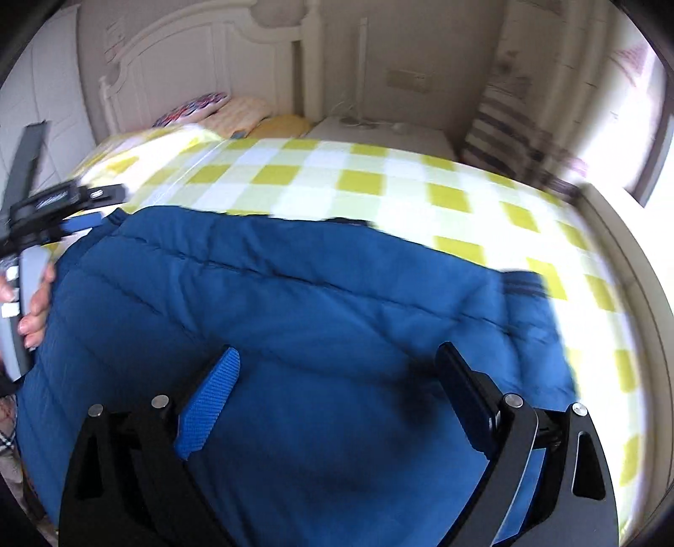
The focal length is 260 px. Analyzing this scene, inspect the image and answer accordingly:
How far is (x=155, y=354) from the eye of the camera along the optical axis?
115 mm

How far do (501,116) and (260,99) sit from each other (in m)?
0.946

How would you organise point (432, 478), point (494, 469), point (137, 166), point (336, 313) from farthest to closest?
point (137, 166), point (336, 313), point (432, 478), point (494, 469)

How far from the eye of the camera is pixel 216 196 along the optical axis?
0.284 metres

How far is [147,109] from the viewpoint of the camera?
934 millimetres

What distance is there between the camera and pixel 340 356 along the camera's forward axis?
12.0 centimetres

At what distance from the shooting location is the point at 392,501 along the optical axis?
0.077 m

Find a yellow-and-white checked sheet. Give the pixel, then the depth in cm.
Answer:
(379, 185), 29.9 cm

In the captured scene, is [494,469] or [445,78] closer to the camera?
[494,469]

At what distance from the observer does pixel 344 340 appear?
0.410 ft

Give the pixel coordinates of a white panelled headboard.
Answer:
[201, 54]

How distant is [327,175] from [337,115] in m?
0.850

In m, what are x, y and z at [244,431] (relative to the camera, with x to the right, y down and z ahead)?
(-0.041, 0.066, 0.095)

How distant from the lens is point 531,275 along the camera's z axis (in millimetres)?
171

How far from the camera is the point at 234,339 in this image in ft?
0.410

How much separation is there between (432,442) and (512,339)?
0.279ft

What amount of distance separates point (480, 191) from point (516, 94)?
57.2 cm

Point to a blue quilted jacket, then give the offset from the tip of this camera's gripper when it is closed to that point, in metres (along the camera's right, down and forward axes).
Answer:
[294,336], offset (-0.022, -0.010, -0.004)

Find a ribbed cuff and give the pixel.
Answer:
[522, 285]

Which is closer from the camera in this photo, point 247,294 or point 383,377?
point 383,377

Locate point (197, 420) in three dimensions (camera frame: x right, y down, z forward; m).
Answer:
(-0.048, 0.047, 0.070)
